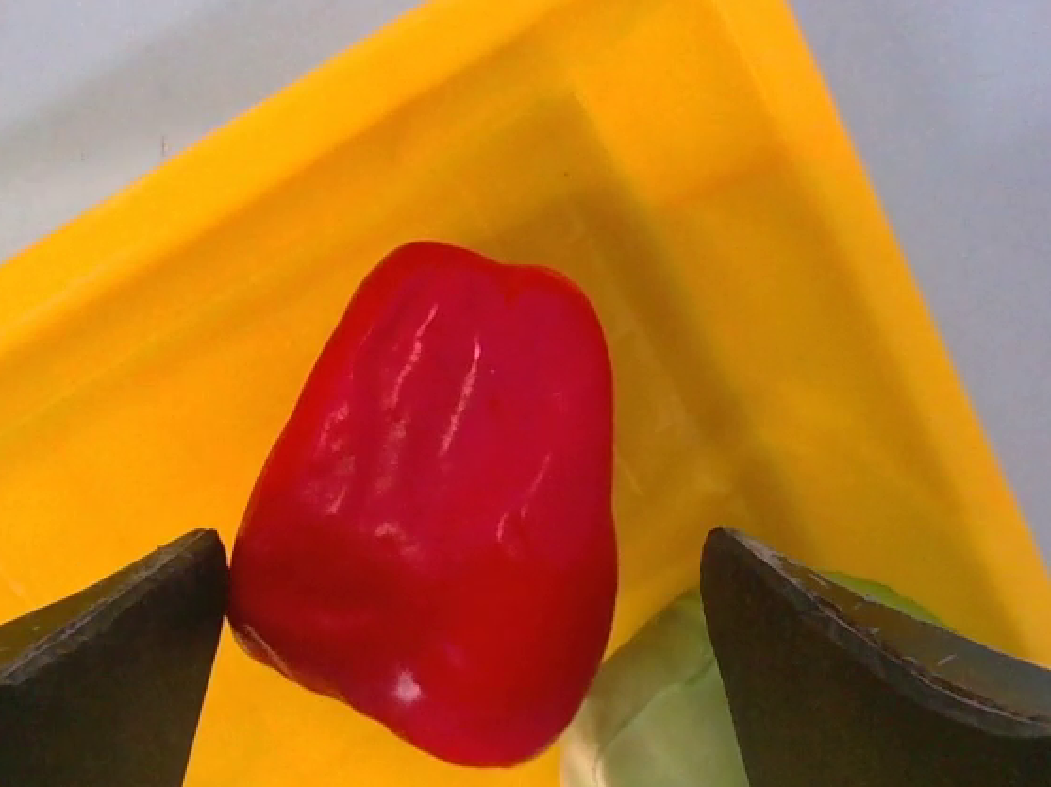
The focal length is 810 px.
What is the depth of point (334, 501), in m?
0.132
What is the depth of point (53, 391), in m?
0.179
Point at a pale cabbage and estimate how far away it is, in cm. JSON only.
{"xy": [650, 776], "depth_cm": 14.8}
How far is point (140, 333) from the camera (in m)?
0.180
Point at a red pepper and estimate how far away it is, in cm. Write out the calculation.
Pixel: (433, 502)
Opposite edges: (358, 710), (573, 281)
Size in pixels = √((573 - 358)² + (710 - 281)²) = 480 px
Physical size ≈ 8.4 cm
Depth = focal length × physical size / size in pixels = 810 × 8.4 / 480 = 14.2 cm
